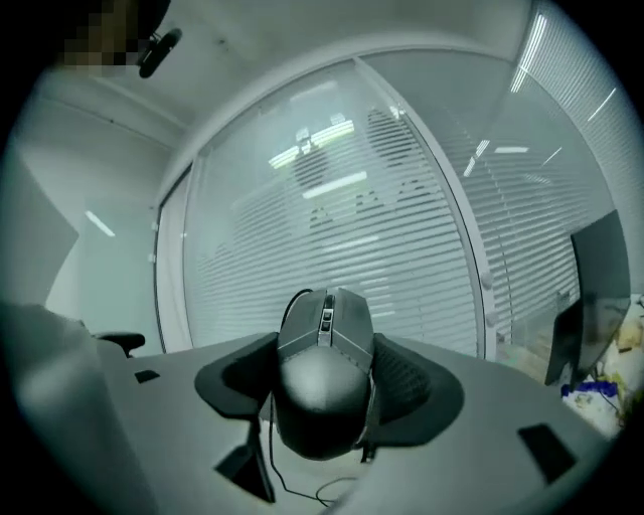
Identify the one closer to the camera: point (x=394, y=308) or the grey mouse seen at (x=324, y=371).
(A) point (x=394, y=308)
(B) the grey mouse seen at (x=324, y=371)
B
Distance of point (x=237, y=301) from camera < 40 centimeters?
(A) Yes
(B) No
B
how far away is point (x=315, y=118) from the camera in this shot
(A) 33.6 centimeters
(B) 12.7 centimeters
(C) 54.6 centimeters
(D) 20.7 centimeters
C
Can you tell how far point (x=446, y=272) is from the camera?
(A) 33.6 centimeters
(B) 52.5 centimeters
A
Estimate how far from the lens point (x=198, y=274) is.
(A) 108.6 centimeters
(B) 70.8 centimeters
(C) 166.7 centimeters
B
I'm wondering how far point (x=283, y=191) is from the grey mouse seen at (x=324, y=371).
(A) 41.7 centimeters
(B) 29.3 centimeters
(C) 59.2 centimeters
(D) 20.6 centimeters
C
